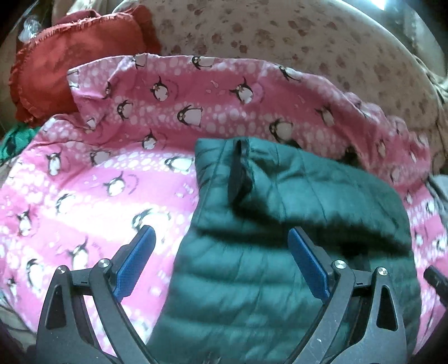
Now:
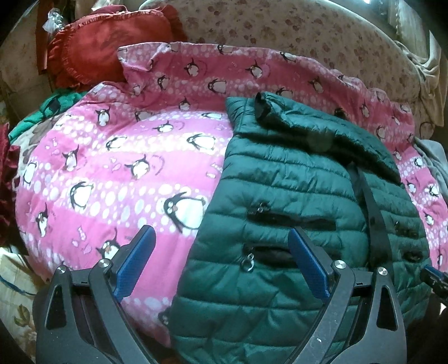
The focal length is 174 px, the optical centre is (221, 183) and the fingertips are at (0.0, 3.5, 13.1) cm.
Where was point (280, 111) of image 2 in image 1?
[268, 191]
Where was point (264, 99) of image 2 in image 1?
[244, 162]
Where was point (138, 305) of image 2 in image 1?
out of view
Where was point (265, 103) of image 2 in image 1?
[244, 175]
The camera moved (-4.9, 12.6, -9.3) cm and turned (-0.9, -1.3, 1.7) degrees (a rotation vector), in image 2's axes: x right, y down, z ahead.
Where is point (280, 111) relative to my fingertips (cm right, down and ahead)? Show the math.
Same point in image 1: (268, 191)
Lens distortion: too large to triangulate
Depth ≈ 26.6 cm
Right of the camera ≈ 10.1 cm
Down from the camera ≈ -12.3 cm
From the fingertips = (right, down, depth) - fingertips = (10.1, -12.3, 26.6) - (0.0, 3.5, 13.1) = (10.1, -15.8, 13.5) cm
Between the fingers? no
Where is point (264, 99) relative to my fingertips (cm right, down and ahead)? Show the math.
Same point in image 1: (244, 162)
Lens distortion: too large to triangulate
Depth ≈ 28.1 cm
Right of the camera ≈ 7.7 cm
Down from the camera ≈ -15.3 cm
From the fingertips = (right, down, depth) - fingertips = (7.7, -15.3, 28.1) - (0.0, 3.5, 13.1) = (7.7, -18.8, 15.0) cm
Between the fingers? no
